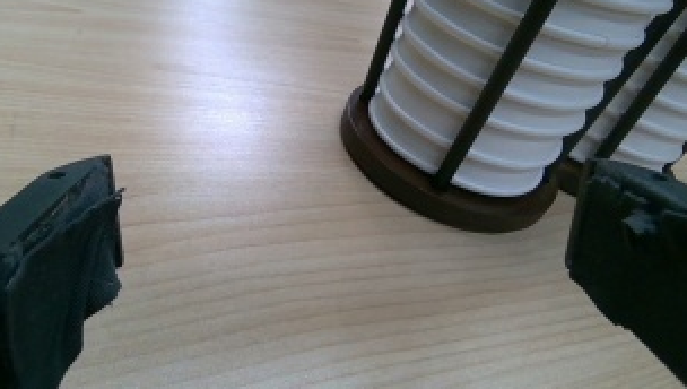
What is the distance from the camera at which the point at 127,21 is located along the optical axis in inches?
10.25

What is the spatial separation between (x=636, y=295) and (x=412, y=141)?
5.11 inches

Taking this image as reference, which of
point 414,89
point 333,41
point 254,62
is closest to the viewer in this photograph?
point 414,89

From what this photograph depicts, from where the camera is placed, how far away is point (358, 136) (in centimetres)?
22.1

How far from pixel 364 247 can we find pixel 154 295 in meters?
0.08

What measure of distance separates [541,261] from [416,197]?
0.193 ft

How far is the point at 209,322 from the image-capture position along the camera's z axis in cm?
14.2

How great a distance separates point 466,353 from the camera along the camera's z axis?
0.17 m

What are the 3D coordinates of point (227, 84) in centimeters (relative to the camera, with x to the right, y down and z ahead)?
(-5.9, -5.6, 24.3)

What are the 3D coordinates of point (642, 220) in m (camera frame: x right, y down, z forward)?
(0.048, 0.004, 0.084)

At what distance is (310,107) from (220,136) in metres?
0.06

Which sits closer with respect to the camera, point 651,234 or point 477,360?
point 651,234

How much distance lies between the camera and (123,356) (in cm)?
12.6

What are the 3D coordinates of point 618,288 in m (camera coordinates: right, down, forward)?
(0.047, 0.016, 0.090)

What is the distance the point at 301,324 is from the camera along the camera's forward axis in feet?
0.50

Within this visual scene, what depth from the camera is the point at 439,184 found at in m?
0.20

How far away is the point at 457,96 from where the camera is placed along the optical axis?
0.621 feet

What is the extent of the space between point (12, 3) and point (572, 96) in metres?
0.27

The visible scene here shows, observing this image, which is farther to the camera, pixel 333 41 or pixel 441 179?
pixel 333 41

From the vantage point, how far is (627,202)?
3.41 inches

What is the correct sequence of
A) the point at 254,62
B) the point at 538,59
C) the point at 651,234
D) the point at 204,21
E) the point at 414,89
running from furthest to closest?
the point at 204,21 > the point at 254,62 > the point at 414,89 > the point at 538,59 > the point at 651,234

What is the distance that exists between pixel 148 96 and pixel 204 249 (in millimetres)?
93

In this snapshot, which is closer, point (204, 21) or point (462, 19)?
point (462, 19)
